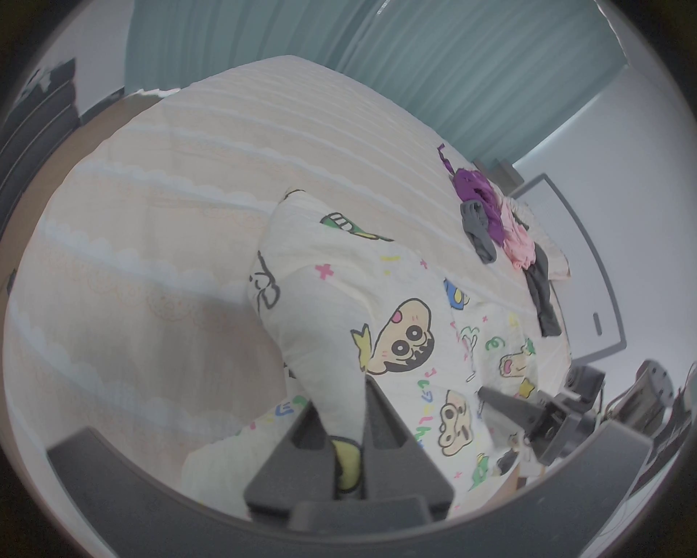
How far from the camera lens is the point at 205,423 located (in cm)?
6.8

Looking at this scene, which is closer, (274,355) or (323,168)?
(274,355)

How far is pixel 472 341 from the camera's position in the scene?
6.25 inches

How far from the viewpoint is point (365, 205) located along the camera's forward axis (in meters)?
0.20

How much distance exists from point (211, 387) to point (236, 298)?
0.173 feet

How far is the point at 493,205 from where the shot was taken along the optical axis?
1.305ft

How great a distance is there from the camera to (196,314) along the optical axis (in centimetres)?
8.9

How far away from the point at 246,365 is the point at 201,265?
6.8cm

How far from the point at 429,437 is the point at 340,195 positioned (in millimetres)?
219

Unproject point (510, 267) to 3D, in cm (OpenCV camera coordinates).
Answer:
(45.4, -3.3, 42.5)

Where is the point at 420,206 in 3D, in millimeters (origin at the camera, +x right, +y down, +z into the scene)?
(111, -113, 268)

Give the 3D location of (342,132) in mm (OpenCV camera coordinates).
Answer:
(-9, -247, 267)

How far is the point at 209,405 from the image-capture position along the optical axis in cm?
7.2

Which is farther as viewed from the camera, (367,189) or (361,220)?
(367,189)

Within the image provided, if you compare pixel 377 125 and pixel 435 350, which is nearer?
pixel 435 350

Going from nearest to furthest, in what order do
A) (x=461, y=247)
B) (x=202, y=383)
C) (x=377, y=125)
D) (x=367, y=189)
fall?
(x=202, y=383) < (x=367, y=189) < (x=461, y=247) < (x=377, y=125)

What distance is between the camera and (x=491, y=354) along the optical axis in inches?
6.10

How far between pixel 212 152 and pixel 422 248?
0.25 metres

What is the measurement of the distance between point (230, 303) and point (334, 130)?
0.30m

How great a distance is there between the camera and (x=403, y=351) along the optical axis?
0.10 metres

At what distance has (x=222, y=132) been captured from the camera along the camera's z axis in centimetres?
15.3

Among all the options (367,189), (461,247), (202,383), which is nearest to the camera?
(202,383)

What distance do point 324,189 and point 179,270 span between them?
149mm
